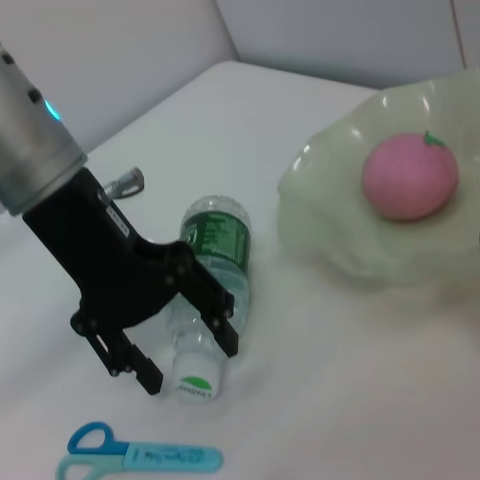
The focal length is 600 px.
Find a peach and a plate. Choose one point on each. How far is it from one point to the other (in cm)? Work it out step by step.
Peach: at (409, 174), depth ≈ 42.3 cm
Plate: at (320, 220), depth ≈ 46.3 cm
Offset in the image plane ≈ 6.0 cm
Depth offset = 46.3 - 42.3 = 4.0 cm
Straight-line distance = √(offset in the image plane² + depth offset²) = √(6.0² + 4.0²) = 7.2 cm
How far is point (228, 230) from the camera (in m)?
0.460
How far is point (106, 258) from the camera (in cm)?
33.4
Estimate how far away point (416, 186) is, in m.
0.423
